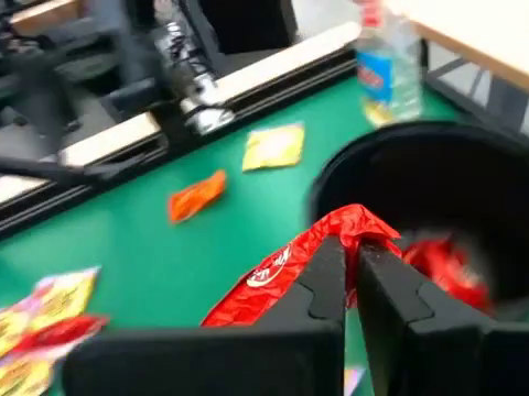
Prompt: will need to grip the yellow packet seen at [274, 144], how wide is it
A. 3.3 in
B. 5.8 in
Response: A

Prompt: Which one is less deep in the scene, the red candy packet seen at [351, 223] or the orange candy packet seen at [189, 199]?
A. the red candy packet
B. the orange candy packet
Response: A

